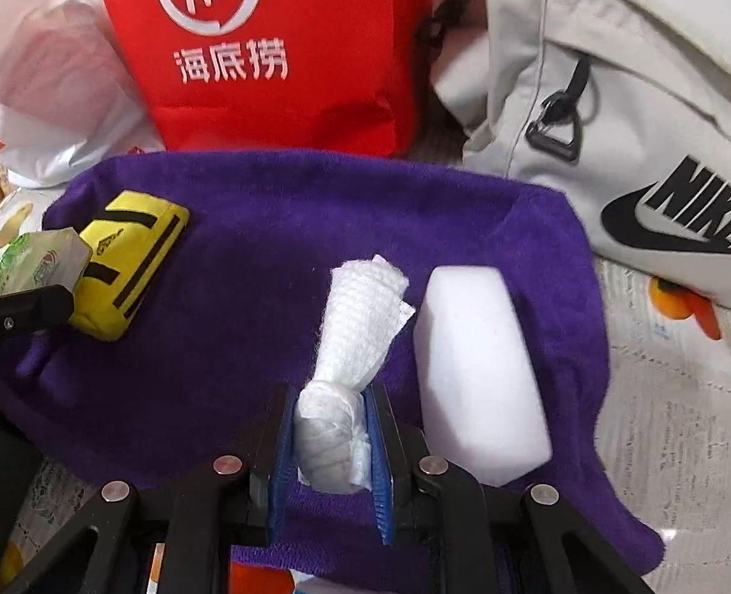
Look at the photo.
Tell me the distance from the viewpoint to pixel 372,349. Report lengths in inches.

4.9 inches

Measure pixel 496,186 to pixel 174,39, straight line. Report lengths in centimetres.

23.9 centimetres

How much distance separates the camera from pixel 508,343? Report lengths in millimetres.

122 millimetres

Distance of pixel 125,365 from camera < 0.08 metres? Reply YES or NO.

NO

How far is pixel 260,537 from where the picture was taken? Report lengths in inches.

2.4 inches

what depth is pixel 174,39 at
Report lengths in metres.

0.185 metres

